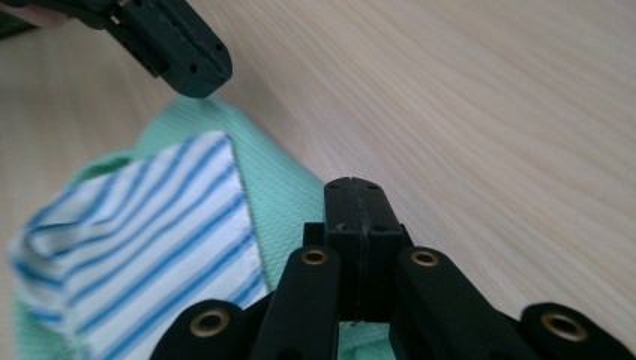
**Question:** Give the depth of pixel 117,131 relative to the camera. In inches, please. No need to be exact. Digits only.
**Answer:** 8

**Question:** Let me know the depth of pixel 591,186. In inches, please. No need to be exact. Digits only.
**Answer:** 6

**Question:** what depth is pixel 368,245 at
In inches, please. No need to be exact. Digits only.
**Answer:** 3

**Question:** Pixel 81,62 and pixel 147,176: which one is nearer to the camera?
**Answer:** pixel 147,176

